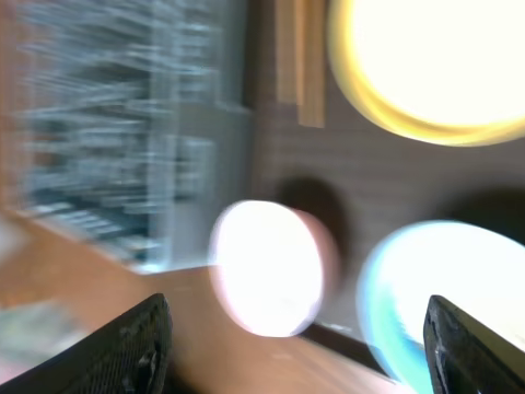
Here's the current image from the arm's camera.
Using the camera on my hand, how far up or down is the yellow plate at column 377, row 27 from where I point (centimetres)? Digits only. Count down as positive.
-7.6
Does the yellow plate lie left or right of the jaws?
right
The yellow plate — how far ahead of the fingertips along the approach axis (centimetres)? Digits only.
24.2
